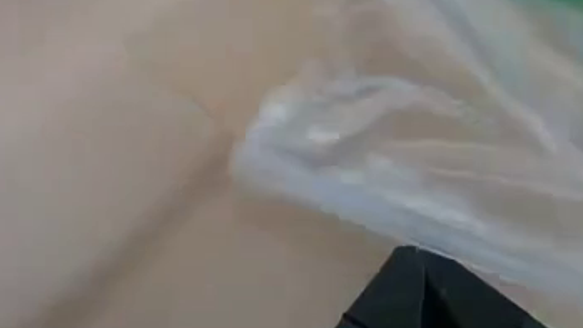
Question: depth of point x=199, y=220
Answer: 113 mm

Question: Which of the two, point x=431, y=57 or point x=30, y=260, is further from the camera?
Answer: point x=431, y=57

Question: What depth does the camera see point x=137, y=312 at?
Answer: 104 mm

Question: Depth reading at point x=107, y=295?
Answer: 105 mm

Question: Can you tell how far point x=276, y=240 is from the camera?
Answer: 111 mm

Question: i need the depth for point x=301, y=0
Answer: 145 mm

